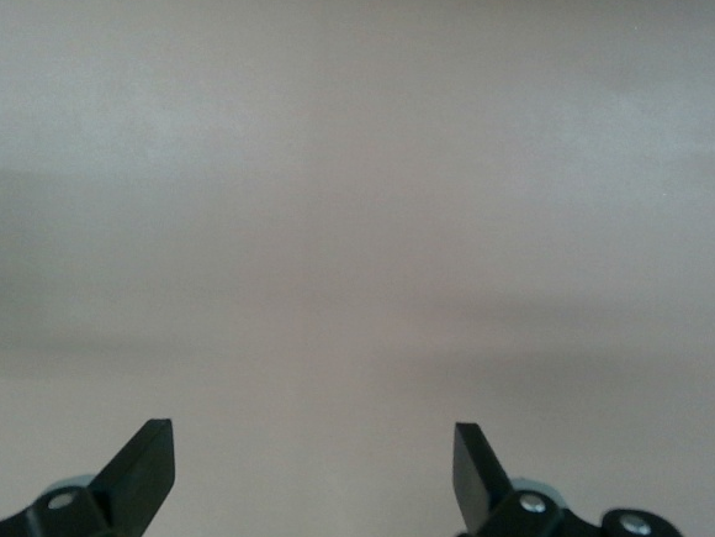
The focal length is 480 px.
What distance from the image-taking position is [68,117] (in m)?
0.536

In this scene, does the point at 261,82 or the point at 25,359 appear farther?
the point at 25,359

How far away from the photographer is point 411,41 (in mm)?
532

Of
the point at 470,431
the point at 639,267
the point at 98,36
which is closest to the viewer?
the point at 470,431

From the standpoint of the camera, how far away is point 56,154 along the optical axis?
21.32 inches

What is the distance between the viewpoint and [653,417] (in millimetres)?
603

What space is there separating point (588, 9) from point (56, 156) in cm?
63.2

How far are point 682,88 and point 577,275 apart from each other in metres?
0.244

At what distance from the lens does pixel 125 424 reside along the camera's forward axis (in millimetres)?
590

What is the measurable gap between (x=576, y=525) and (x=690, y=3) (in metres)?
0.645

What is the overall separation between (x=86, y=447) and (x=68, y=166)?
13.67 inches

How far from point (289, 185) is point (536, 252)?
0.996 ft

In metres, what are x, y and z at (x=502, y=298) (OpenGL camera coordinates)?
(0.174, -0.035, -0.577)

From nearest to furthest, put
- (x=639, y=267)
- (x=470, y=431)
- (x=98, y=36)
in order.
1. (x=470, y=431)
2. (x=98, y=36)
3. (x=639, y=267)

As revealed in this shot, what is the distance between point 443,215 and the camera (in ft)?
1.841

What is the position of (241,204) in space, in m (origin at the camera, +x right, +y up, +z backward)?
(-0.136, 0.075, -0.554)

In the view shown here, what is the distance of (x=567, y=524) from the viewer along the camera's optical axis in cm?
10.3

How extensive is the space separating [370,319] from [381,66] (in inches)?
11.54

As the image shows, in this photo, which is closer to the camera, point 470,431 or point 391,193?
point 470,431

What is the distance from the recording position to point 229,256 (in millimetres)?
563

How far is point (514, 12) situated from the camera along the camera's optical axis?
53.0cm

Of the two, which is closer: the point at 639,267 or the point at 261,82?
the point at 261,82

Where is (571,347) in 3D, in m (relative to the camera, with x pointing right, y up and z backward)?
(0.262, -0.097, -0.588)
